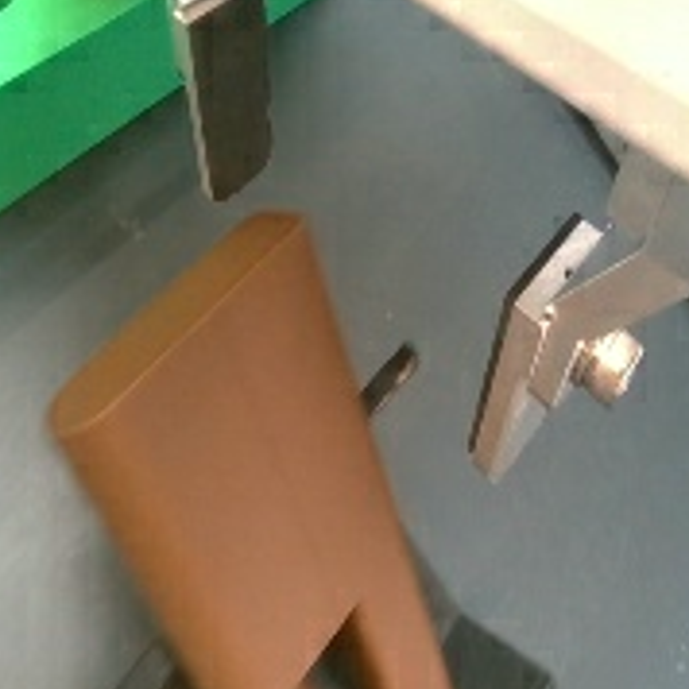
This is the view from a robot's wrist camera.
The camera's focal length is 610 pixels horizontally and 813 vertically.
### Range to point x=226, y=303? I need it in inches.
Maybe 4.8 inches.

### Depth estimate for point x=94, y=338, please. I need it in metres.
It's 0.224 metres away.

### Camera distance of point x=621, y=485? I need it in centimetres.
29.1 centimetres.

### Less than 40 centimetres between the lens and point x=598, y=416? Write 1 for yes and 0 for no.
1

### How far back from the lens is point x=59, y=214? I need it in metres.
The camera is 0.232 metres from point x=59, y=214.

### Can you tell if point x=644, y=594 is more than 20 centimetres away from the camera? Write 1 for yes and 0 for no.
1

